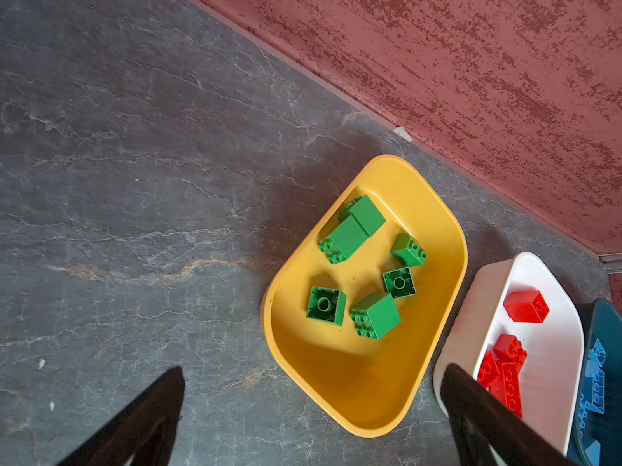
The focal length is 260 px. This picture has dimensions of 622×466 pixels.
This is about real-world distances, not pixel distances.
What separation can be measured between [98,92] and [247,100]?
143 mm

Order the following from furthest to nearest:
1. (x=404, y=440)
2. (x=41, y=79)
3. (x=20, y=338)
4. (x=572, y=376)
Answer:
(x=572, y=376), (x=404, y=440), (x=41, y=79), (x=20, y=338)

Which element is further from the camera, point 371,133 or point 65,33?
point 371,133

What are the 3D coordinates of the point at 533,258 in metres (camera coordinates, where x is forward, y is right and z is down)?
(0.362, 0.309, 0.033)

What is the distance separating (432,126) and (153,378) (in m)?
0.467

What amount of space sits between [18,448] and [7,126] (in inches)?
9.02

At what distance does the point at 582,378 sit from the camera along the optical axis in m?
0.344

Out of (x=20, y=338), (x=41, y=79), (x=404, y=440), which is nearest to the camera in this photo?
(x=20, y=338)

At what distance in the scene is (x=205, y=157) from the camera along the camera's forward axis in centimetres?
27.7

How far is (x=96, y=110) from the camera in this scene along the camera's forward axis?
0.246 metres

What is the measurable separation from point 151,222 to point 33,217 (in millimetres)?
82

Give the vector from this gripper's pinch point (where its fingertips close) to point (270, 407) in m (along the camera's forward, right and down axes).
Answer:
(0.155, -0.038, 0.104)

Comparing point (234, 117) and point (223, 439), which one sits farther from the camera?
point (234, 117)

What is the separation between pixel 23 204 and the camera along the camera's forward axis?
210mm

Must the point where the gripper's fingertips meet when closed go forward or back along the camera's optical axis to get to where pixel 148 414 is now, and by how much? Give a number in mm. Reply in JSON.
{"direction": "back", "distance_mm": 19}

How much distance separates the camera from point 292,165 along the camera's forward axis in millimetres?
317

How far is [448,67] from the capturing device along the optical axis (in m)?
0.327

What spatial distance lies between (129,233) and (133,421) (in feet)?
0.676

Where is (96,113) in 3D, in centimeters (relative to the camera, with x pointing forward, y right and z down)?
(24.5, -20.0, -10.4)

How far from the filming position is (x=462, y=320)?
0.343m

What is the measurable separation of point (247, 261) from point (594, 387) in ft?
1.913

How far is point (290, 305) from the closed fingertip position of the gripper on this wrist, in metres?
0.182

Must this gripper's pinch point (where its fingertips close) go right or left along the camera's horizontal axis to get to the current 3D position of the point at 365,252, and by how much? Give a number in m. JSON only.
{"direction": "right", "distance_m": 0.068}

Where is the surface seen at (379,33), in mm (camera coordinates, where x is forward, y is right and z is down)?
(315, 83, -226)

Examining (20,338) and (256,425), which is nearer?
(20,338)

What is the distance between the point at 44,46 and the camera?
0.240 meters

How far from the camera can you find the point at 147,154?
255mm
